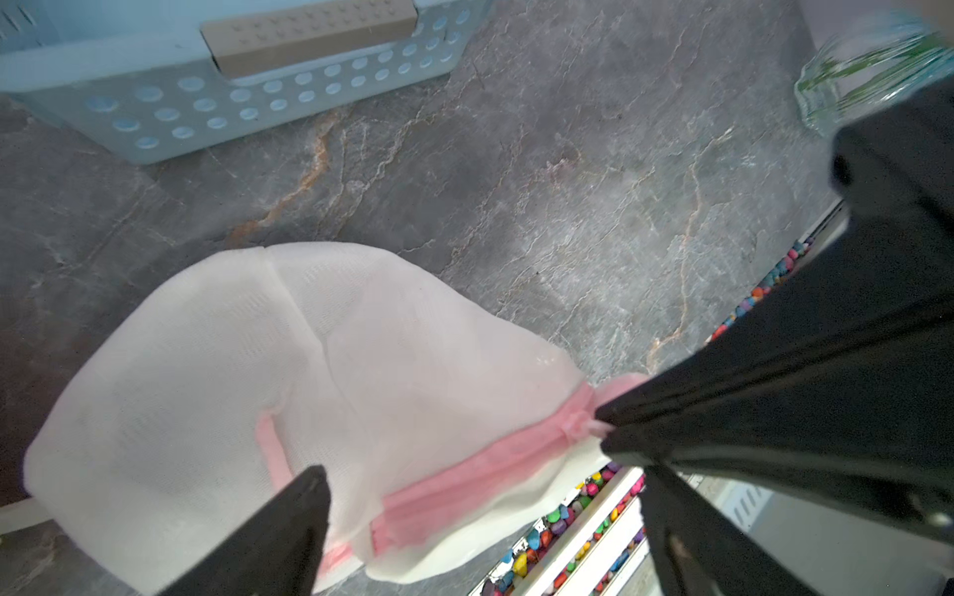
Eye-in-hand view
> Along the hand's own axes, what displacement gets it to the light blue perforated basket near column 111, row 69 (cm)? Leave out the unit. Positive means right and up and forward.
(-11.4, 9.9, 5.9)
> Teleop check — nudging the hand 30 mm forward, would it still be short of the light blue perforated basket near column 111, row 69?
yes
